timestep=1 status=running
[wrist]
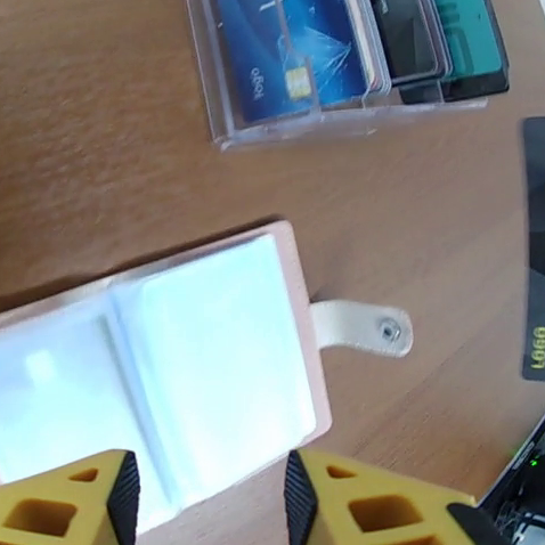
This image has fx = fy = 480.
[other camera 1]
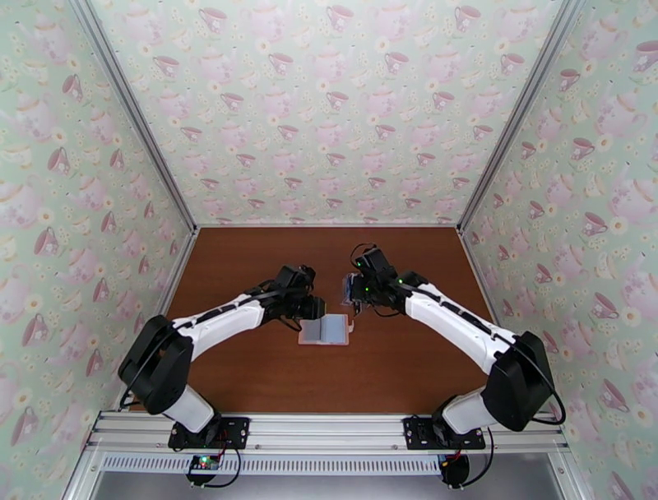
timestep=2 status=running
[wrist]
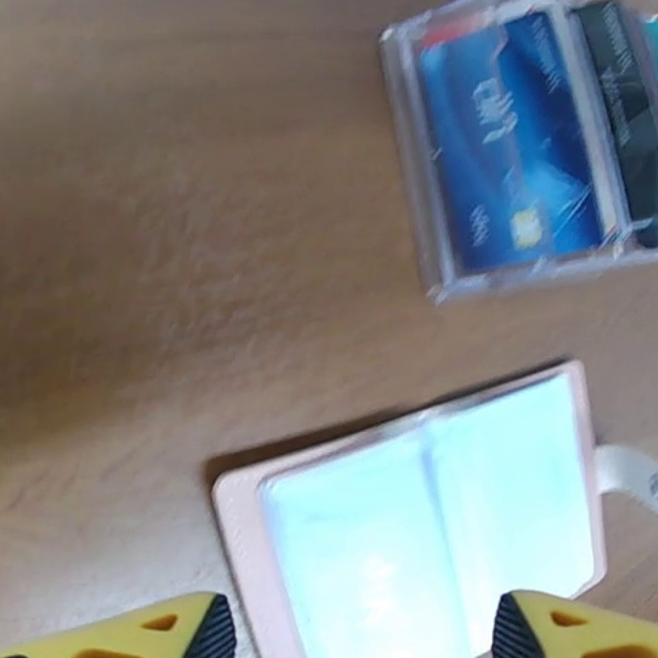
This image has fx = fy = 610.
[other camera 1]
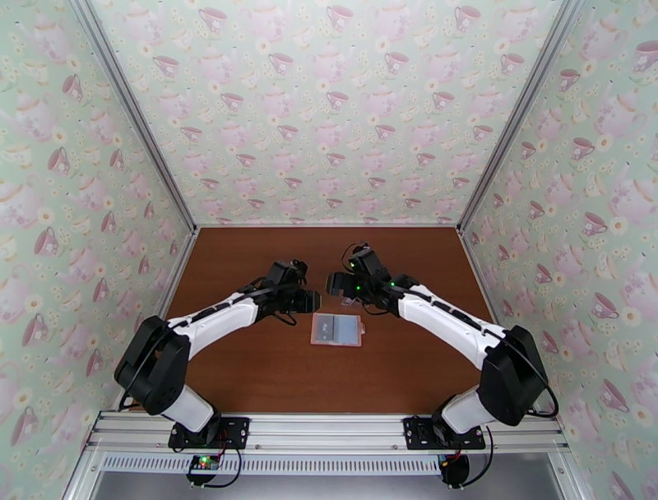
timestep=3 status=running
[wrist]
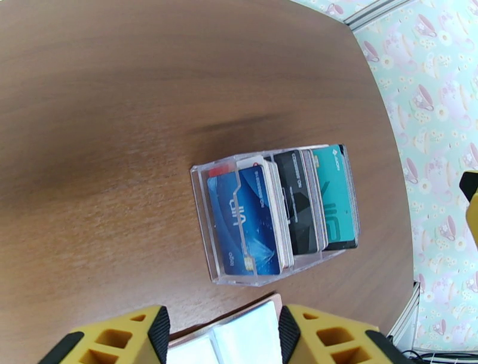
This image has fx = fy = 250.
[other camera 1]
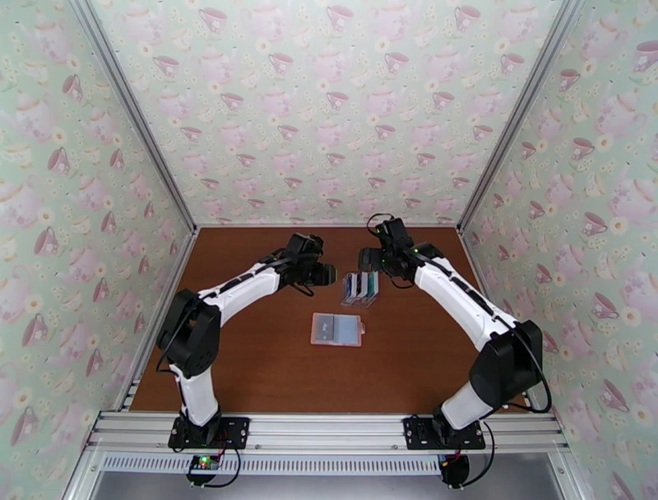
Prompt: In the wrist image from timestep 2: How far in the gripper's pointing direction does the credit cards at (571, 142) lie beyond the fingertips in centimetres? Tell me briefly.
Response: 13.0 cm in the pointing direction.

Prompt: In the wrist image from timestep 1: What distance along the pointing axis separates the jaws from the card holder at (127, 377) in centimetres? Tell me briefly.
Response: 6.5 cm or so.

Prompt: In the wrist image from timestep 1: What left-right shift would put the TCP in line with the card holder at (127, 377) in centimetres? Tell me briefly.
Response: About 3.6 cm to the left, I think.

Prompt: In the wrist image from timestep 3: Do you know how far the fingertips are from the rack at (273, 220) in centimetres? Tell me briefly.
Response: 10.0 cm away.

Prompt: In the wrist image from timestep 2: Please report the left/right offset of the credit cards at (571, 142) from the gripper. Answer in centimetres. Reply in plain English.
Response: 6.3 cm to the right to line up with the credit cards at (571, 142).

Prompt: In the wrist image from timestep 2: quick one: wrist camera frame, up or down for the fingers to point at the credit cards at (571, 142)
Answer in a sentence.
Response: Nudge it up.

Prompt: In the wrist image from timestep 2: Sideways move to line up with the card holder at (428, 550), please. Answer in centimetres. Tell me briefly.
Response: Close to 1.7 cm to the right.

